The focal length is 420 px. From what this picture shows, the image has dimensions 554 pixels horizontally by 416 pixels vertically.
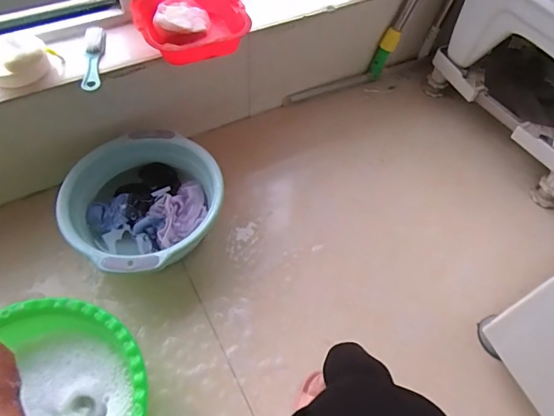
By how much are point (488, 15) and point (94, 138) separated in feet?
2.775

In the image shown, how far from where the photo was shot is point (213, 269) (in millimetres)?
778

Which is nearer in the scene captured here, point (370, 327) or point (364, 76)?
point (370, 327)

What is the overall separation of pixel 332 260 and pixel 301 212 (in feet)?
0.421

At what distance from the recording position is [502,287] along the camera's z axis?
75.9cm

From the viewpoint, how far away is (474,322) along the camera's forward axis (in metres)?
0.730

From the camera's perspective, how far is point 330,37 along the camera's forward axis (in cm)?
90.7

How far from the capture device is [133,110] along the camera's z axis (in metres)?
0.869

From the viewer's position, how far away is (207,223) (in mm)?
707

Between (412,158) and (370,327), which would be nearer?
(370,327)

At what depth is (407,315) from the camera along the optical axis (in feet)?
2.438

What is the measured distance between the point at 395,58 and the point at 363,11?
198 millimetres

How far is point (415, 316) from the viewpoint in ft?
2.437

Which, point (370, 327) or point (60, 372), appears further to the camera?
point (370, 327)

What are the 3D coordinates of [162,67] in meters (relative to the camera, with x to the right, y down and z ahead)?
(-0.211, -0.260, 0.764)

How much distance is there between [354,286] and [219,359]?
267 millimetres

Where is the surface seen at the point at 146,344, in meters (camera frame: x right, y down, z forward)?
(-0.211, 0.220, 0.695)

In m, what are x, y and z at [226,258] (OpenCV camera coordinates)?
(-0.092, 0.093, 0.785)

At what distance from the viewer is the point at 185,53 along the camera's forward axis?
0.708 m

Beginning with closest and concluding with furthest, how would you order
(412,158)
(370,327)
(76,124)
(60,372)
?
1. (60,372)
2. (370,327)
3. (76,124)
4. (412,158)

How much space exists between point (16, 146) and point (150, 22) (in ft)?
1.076

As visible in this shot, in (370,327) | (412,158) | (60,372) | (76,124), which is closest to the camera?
(60,372)

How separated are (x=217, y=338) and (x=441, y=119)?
29.40 inches
